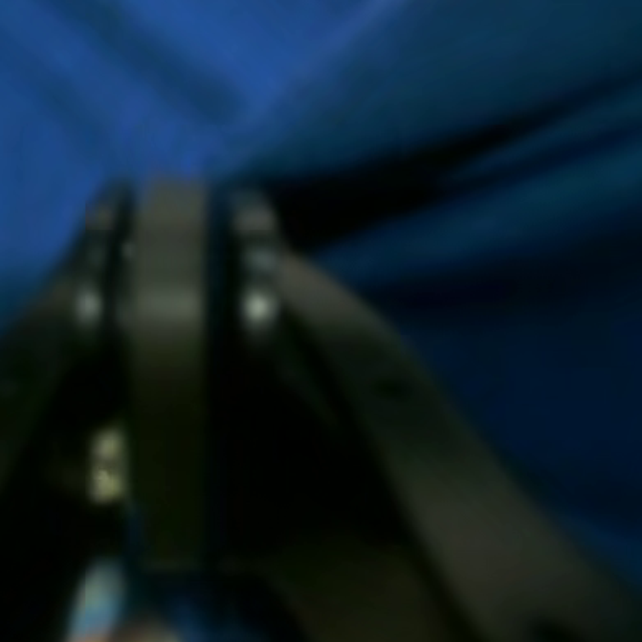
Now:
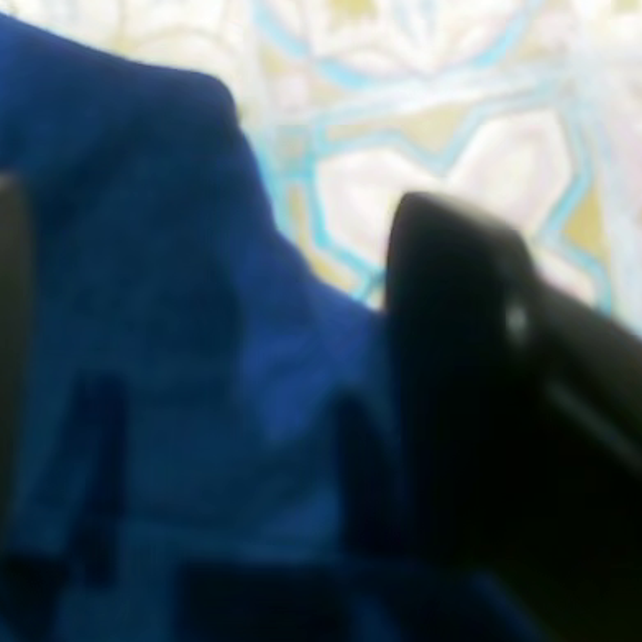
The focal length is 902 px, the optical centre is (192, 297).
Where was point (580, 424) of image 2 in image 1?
on the gripper
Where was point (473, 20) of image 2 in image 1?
out of view
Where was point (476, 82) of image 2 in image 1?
out of view
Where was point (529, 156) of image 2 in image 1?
out of view
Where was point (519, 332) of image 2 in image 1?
on the gripper
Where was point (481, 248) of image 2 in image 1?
on the gripper
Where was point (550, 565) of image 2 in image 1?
on the gripper
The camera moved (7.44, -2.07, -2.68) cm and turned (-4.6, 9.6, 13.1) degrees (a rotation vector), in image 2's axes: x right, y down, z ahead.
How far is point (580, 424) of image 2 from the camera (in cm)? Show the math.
Match in image 1: it moves with the camera, so can't triangulate
Depth by eye ~ 7.6 cm
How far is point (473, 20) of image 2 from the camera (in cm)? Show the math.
Match in image 1: out of view, so can't triangulate
Depth by eye ~ 23.6 cm
